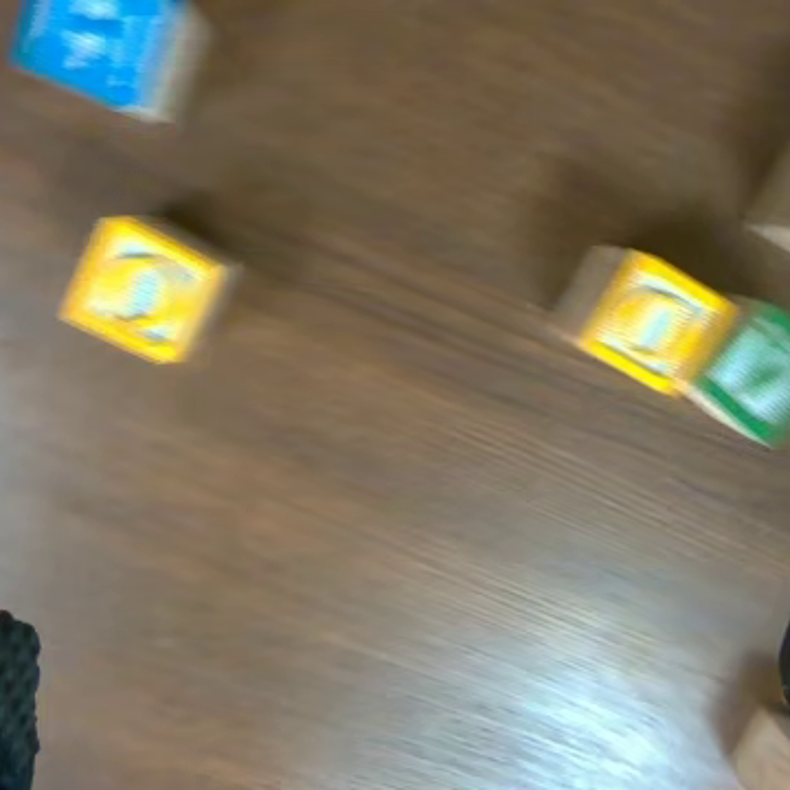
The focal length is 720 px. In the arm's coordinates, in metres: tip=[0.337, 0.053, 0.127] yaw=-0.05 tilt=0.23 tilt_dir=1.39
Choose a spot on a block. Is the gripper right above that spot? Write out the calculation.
Block: at (150, 288)
Where the gripper would land: (370, 405)
Offset right in the image ≈ -0.059 m
Offset up in the image ≈ 0.039 m
Image right, in the arm's axes = (cos(yaw), sin(yaw)) = (cos(-0.05), sin(-0.05)) = (0.999, -0.050)
Image up, in the arm's axes = (-sin(yaw), cos(yaw)) = (0.050, 0.999)
Move = offset right × image right + offset up × image up = -0.059 × (0.999, -0.050) + 0.039 × (0.050, 0.999) = (-0.057, 0.042) m
Target = tip + move = (0.337, 0.053) + (-0.057, 0.042) = (0.280, 0.095) m
Distance to move = √((-0.057)² + 0.042²) = 0.071 m
Lined up (within 0.02 m)? 0.071 ≥ 0.02, so no
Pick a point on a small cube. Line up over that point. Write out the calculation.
Small cube: at (769, 376)
Where the gripper would land: (370, 405)
Offset right in the image ≈ 0.111 m
Offset up in the image ≈ 0.017 m
Image right, in the arm's axes = (cos(yaw), sin(yaw)) = (cos(-0.05), sin(-0.05)) = (0.999, -0.050)
Image up, in the arm's axes = (-sin(yaw), cos(yaw)) = (0.050, 0.999)
Move = offset right × image right + offset up × image up = 0.111 × (0.999, -0.050) + 0.017 × (0.050, 0.999) = (0.112, 0.011) m
Target = tip + move = (0.337, 0.053) + (0.112, 0.011) = (0.449, 0.064) m
Distance to move = √(0.112² + 0.011²) = 0.113 m
Lined up already (within 0.02 m)? 0.113 ≥ 0.02, so no
